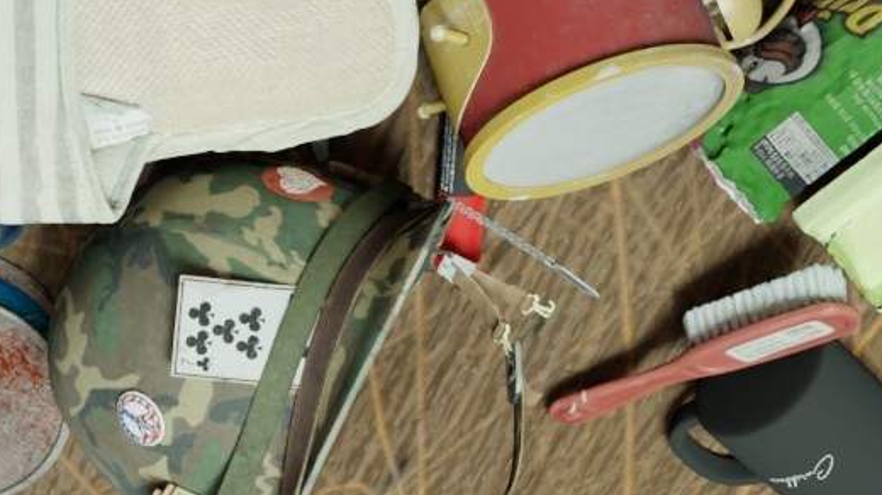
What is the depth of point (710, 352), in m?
0.769
